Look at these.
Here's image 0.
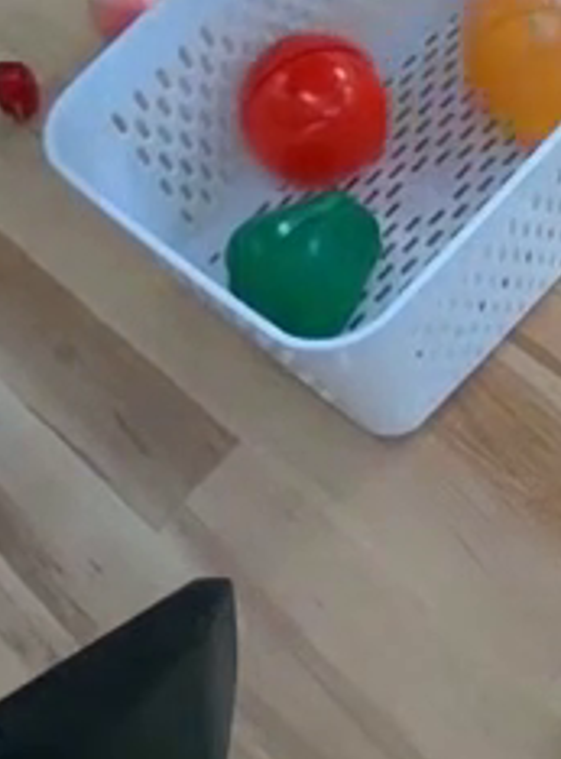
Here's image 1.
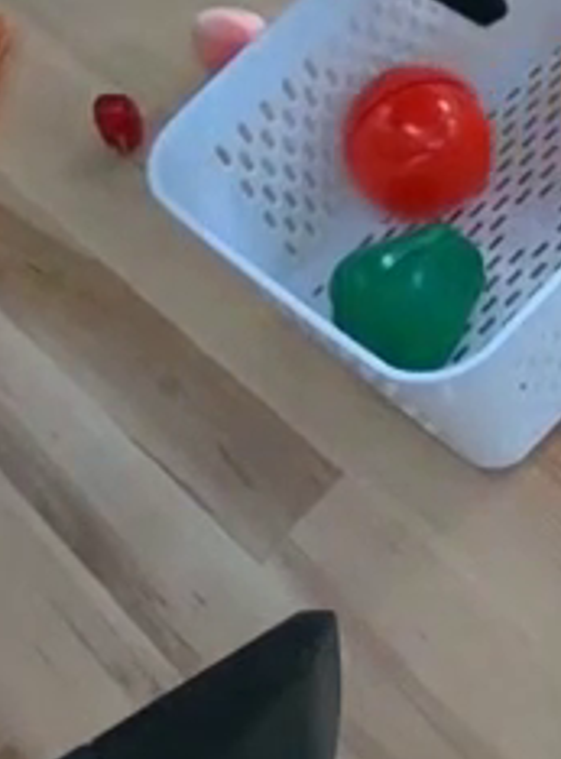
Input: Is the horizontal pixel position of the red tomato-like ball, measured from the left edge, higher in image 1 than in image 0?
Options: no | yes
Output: yes
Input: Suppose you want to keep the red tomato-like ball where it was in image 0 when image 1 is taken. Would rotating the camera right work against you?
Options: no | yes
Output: no
